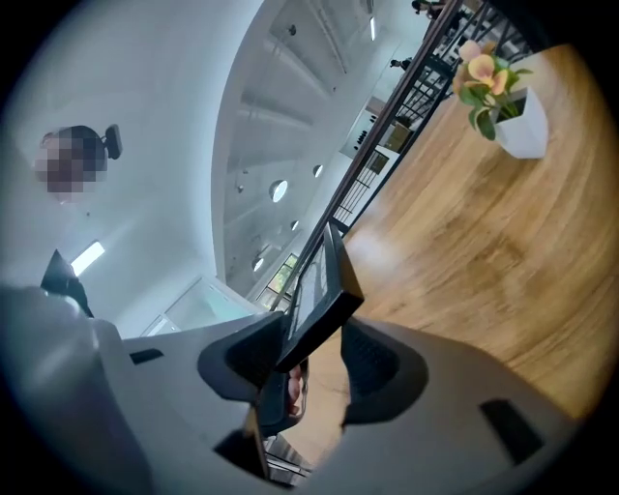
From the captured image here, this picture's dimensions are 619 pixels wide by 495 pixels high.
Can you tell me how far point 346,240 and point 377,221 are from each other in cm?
36.4

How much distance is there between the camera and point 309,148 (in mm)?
5150

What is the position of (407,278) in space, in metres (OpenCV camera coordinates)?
(0.174, 0.065, 0.230)

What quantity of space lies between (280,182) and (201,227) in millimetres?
1797

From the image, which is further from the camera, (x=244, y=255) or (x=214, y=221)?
(x=244, y=255)

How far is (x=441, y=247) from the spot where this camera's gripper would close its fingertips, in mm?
235

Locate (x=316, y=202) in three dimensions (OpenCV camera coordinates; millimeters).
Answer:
(284, -1863, 6574)

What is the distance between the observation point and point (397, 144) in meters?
4.171

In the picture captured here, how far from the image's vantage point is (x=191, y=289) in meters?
2.082

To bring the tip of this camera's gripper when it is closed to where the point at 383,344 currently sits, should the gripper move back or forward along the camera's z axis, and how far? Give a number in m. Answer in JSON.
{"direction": "back", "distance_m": 0.051}

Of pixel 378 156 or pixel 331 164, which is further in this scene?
pixel 331 164

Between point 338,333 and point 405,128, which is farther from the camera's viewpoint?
point 405,128

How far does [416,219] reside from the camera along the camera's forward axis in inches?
11.58

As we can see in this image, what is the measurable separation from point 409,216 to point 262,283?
17.574 ft

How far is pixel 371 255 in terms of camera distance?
43.2 centimetres

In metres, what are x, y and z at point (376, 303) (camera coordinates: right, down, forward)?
(0.137, 0.125, 0.275)

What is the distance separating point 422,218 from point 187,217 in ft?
8.584

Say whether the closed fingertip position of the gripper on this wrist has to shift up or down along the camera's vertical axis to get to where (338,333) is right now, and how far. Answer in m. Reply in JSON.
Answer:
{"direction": "down", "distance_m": 0.181}

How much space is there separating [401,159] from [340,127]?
19.948 ft

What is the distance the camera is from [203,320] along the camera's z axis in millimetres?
2438

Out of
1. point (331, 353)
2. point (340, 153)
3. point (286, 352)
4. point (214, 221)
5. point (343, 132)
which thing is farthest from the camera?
point (340, 153)

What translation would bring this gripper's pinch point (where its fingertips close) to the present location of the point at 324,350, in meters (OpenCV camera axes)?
(0.045, 0.238, 0.235)

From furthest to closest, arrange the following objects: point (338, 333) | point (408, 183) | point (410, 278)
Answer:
1. point (408, 183)
2. point (338, 333)
3. point (410, 278)

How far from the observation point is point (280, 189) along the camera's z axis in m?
3.027

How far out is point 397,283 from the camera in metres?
0.250

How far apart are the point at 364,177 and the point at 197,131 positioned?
5762 mm

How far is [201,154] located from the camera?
113.8cm
